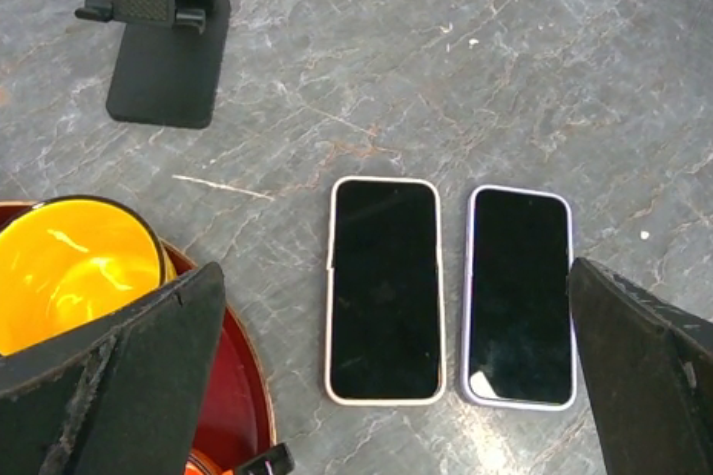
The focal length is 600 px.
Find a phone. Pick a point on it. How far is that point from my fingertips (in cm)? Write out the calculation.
Where the fingertips would meet: pixel (396, 273), depth ≈ 14.9 cm
Phone: pixel (385, 317), depth ≈ 38.4 cm
Forward = object depth - fingertip depth = 38.4 - 14.9 = 23.5 cm
Right of the fingertips ≈ -0.9 cm
Down from the fingertips ≈ 5.7 cm
Distance = √(forward² + right² + down²) = √(23.5² + (-0.9)² + 5.7²) = 24.2 cm
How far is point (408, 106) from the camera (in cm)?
45.8
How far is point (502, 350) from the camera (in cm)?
38.9
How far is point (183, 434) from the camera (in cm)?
12.1
